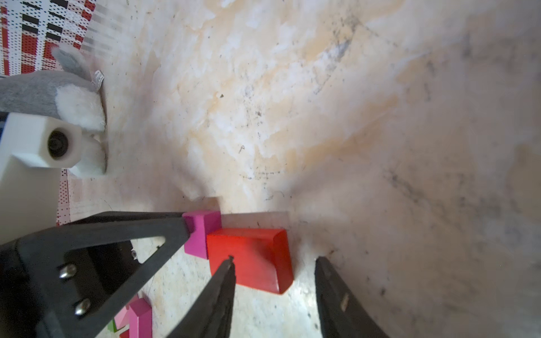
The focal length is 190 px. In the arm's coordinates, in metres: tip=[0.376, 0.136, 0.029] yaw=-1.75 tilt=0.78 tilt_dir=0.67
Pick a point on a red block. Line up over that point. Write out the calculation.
Red block: pixel (258, 248)
Where the gripper would land: (283, 267)
Offset right in the picture ≈ -0.014 m
Offset up in the picture ≈ 0.009 m
Picture right, in the arm's axes = (cos(yaw), sin(yaw)) = (cos(-1.75), sin(-1.75)) = (-0.178, -0.984)
Picture up, in the arm's axes = (-sin(yaw), cos(yaw)) = (0.984, -0.178)
Move = offset right · picture right + offset up · picture up = -0.014 · (-0.178, -0.984) + 0.009 · (0.984, -0.178) = (0.011, 0.012) m
New position = tip + move = (0.376, 0.136) + (0.011, 0.012) = (0.387, 0.148) m
Length of the move = √(0.011² + 0.012²) = 0.016 m
Lined up before the move (within 0.02 m)? 0.016 < 0.02, so yes
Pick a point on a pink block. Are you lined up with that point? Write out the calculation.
Pink block: pixel (139, 308)
Where the gripper would land: (283, 267)
Offset right in the picture ≈ -0.208 m
Offset up in the picture ≈ -0.107 m
Picture right, in the arm's axes = (cos(yaw), sin(yaw)) = (cos(-1.75), sin(-1.75)) = (-0.178, -0.984)
Picture up, in the arm's axes = (-sin(yaw), cos(yaw)) = (0.984, -0.178)
Move = offset right · picture right + offset up · picture up = -0.208 · (-0.178, -0.984) + (-0.107) · (0.984, -0.178) = (-0.068, 0.224) m
New position = tip + move = (0.376, 0.136) + (-0.068, 0.224) = (0.308, 0.360) m
Length of the move = √((-0.068)² + 0.224²) = 0.234 m
Lined up (within 0.02 m)? 0.234 ≥ 0.02, so no
